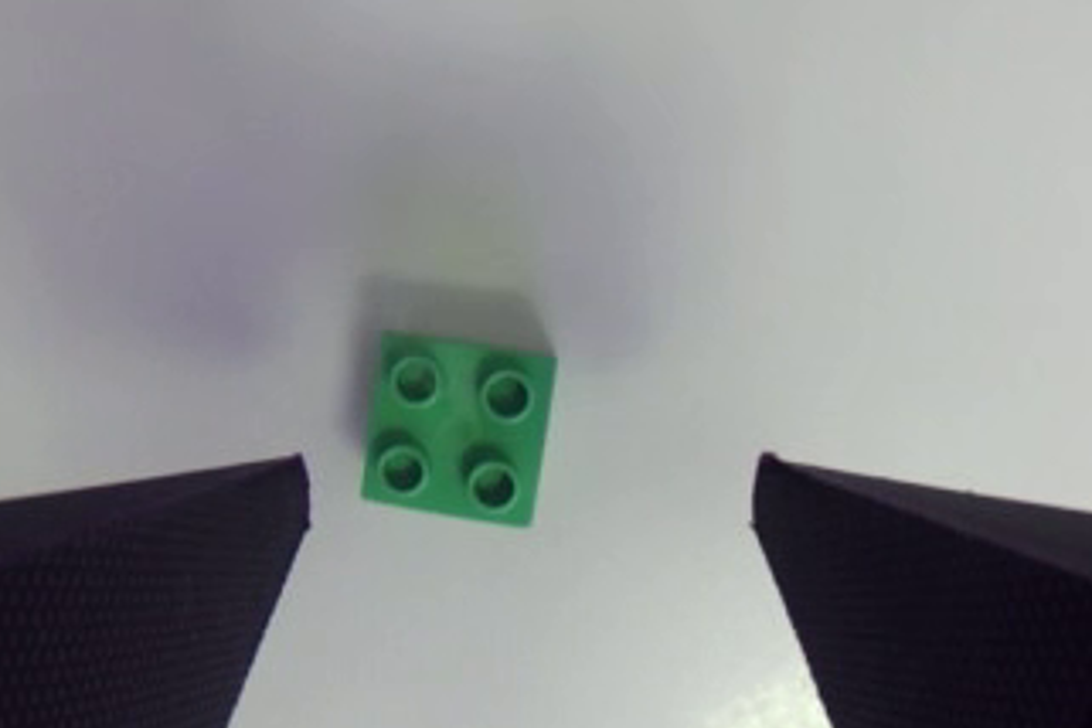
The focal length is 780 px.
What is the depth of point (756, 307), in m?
0.154
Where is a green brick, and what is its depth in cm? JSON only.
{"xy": [460, 396], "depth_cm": 13.4}
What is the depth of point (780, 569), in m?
0.097
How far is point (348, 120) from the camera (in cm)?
15.8
